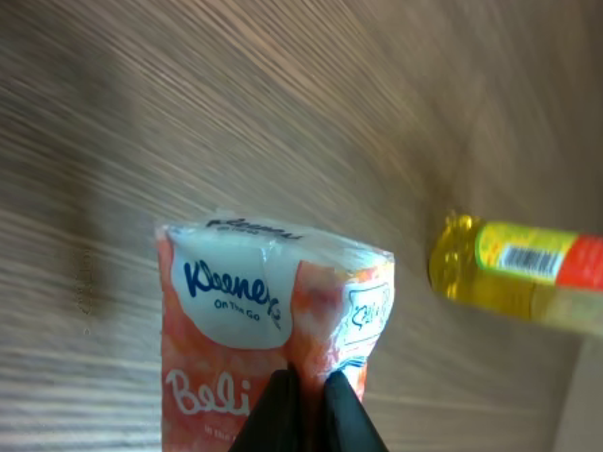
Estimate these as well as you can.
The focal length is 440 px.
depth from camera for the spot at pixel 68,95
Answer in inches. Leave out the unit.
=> 5.0
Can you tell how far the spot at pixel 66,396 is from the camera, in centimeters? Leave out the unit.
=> 14.0
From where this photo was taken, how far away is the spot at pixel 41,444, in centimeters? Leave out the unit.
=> 13.7
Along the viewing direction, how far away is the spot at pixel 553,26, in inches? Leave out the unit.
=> 14.4
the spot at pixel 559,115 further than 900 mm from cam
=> No
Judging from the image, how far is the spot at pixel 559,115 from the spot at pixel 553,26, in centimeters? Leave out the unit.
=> 8.1
